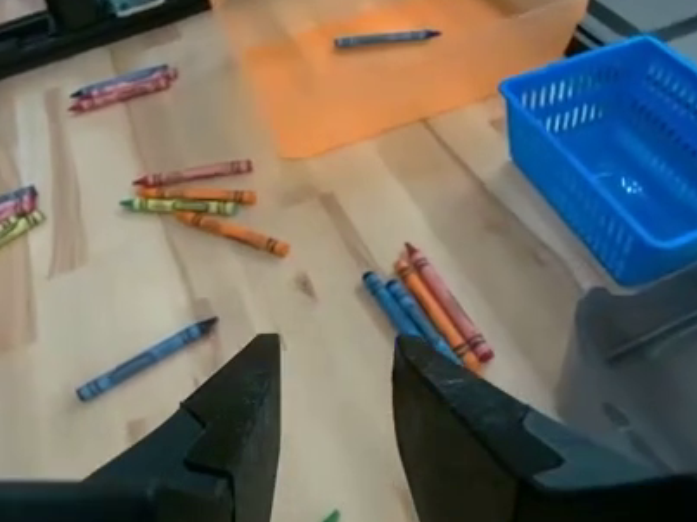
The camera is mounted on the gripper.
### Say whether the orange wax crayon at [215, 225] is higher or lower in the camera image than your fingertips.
higher

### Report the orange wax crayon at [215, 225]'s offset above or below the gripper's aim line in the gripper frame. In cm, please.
down by 5.1

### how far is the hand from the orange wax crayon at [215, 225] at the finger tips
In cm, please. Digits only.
29.0

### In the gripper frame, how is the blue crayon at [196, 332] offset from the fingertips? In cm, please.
left by 7.1, down by 9.9, forward by 20.9

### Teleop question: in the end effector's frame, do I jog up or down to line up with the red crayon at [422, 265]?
down

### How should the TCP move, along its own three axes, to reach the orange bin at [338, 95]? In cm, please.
right by 1.8, up by 3.2, forward by 30.6

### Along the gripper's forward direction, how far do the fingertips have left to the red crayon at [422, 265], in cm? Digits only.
22.9

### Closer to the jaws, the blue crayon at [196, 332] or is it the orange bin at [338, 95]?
blue crayon

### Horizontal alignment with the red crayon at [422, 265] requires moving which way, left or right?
right

